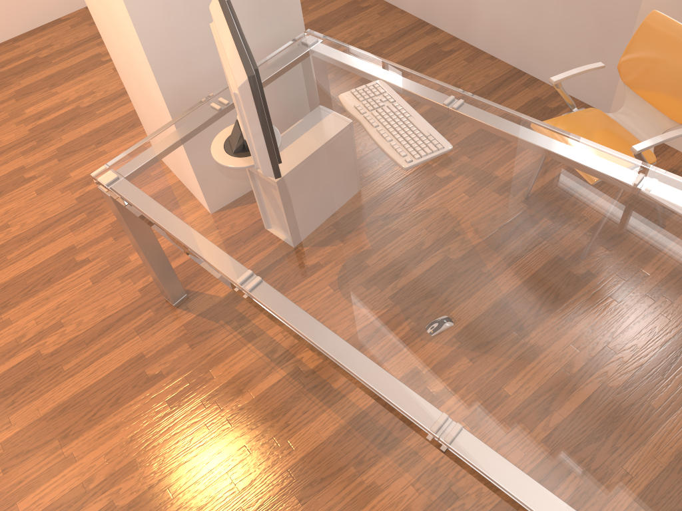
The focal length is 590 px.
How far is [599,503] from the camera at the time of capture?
3.92 ft

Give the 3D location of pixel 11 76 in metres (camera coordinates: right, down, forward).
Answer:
(-2.21, -1.20, 3.96)

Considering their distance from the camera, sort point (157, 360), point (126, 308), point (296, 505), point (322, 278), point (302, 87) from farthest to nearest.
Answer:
point (126, 308) > point (157, 360) > point (302, 87) > point (296, 505) > point (322, 278)

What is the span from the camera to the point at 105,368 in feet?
7.94

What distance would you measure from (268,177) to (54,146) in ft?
6.88

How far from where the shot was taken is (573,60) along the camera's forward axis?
10.0ft

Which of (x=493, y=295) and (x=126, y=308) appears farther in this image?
(x=126, y=308)

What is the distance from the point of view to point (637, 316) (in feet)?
4.77

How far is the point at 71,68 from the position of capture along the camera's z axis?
3947 mm

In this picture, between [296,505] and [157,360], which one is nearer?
[296,505]

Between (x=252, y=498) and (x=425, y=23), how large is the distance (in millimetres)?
3050

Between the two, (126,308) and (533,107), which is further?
(533,107)

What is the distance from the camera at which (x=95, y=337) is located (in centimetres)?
253

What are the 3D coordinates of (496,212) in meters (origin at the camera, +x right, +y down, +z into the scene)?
(0.45, -0.13, 1.72)

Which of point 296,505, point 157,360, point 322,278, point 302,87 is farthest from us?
point 157,360

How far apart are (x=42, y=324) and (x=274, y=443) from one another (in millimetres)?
1227

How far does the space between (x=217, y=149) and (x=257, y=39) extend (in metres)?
0.70

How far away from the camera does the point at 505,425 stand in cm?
132

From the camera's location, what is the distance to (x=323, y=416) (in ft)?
7.16

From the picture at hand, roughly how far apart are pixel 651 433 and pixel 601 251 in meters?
0.51

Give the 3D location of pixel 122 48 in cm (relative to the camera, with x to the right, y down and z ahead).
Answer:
(-91, -86, 247)

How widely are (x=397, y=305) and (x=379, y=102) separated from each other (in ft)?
2.76

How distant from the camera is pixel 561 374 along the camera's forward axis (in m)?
1.38
